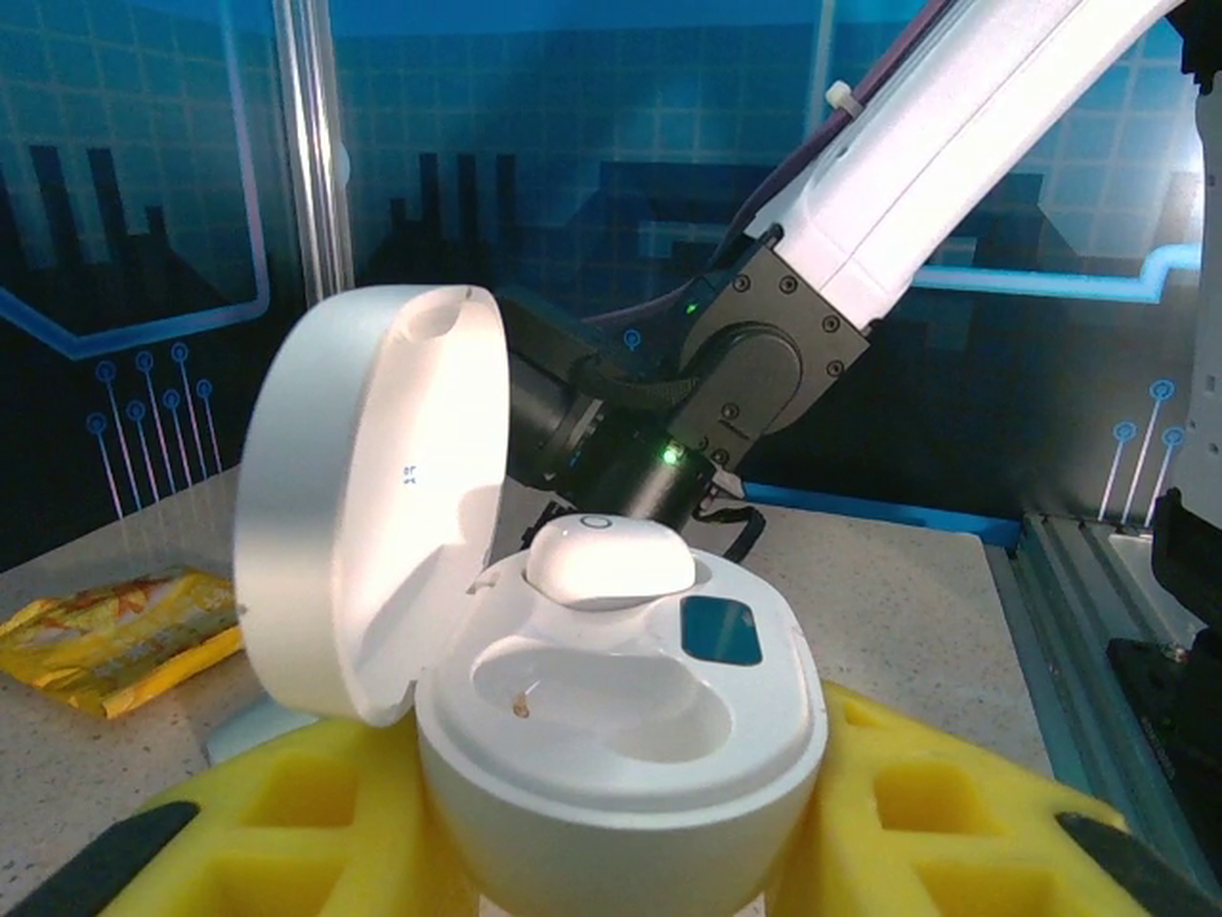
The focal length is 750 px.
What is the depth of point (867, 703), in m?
0.078
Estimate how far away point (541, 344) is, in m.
0.291
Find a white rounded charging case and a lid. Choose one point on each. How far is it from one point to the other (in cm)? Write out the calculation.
White rounded charging case: pixel (613, 772), depth ≈ 5.7 cm
Lid: pixel (371, 476), depth ≈ 7.6 cm
Gap in the image plane ≈ 3.3 cm
Depth gap = 7.6 - 5.7 = 1.9 cm
Total distance = √(gap in the image plane² + depth gap²) = √(3.3² + 1.9²) = 3.8 cm
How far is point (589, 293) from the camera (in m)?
0.745
